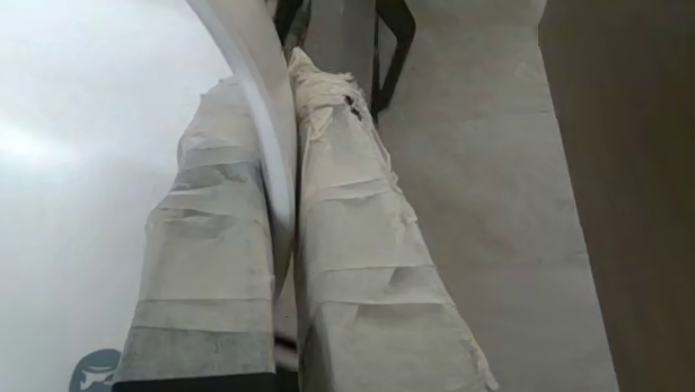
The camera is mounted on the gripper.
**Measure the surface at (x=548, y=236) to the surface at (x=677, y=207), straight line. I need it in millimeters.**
829 millimeters.

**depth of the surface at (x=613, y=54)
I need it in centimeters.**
73.7 centimeters.

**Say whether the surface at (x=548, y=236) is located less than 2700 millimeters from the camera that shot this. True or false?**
True.

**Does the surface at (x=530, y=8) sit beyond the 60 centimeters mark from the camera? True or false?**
True.

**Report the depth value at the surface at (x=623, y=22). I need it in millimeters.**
720 millimeters.

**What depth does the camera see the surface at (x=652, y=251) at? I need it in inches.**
23.1 inches.

